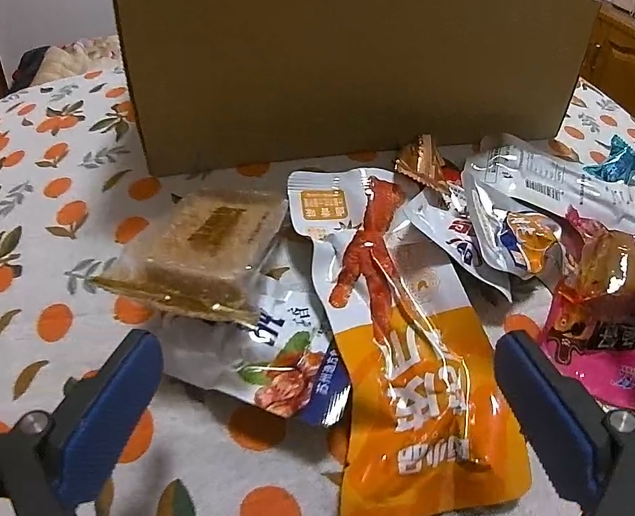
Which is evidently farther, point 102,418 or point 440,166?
point 440,166

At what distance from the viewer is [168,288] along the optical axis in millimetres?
139

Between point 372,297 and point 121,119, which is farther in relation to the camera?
point 121,119

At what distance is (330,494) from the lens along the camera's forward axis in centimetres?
12.7

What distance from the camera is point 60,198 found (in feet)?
0.732

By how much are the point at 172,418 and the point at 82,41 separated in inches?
53.27

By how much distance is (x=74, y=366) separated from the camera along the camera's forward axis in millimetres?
152

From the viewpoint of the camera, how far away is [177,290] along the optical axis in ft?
0.459

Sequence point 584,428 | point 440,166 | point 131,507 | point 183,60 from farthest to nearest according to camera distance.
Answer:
point 440,166
point 183,60
point 131,507
point 584,428

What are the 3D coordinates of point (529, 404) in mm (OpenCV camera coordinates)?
(51, 37, 88)

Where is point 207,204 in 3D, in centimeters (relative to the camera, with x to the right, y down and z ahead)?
(-5.1, -2.4, 18.5)

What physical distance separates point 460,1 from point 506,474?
0.227 meters

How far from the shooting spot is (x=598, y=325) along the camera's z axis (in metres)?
0.159

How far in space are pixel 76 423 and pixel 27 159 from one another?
27.1cm

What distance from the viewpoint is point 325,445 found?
13.9cm

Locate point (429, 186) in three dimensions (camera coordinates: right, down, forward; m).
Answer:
(0.058, -0.036, 0.206)

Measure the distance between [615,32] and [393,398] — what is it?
155.2 cm

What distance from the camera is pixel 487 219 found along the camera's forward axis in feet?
0.610

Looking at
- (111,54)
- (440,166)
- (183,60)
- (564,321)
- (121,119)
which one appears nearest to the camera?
(564,321)

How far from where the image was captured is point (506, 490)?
0.119 m

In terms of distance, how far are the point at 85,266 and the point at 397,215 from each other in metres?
0.158

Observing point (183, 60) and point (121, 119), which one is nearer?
point (183, 60)

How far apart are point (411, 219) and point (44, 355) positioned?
179 mm
